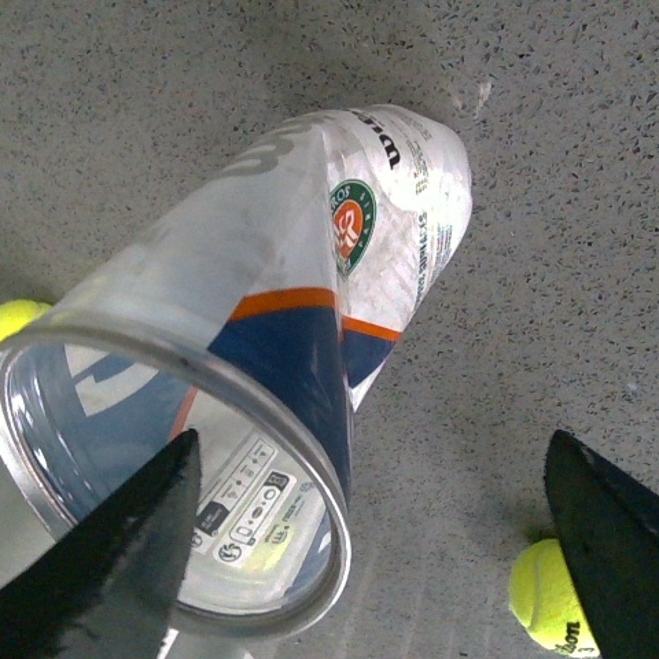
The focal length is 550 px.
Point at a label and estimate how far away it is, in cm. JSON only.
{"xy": [353, 205], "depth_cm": 15.8}
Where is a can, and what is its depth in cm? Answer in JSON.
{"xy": [256, 302], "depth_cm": 9.8}
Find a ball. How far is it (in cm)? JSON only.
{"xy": [14, 315], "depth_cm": 36.9}
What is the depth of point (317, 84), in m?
0.252
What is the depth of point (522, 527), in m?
0.366
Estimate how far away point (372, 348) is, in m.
0.166
